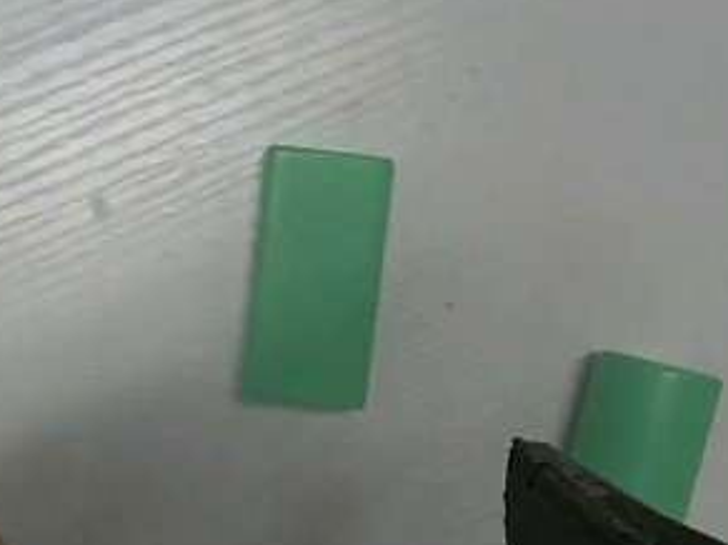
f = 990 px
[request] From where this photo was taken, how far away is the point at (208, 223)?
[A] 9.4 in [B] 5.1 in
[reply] [A] 9.4 in
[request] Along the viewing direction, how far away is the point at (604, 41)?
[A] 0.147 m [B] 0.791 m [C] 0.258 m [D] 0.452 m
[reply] [C] 0.258 m
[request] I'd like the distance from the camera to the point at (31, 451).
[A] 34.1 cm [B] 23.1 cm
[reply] [B] 23.1 cm
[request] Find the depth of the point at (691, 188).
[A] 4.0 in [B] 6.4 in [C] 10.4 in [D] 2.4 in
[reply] [C] 10.4 in
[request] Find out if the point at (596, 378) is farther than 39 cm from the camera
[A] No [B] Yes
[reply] [A] No
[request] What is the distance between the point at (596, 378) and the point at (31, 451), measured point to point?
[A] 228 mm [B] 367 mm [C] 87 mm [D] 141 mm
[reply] [D] 141 mm
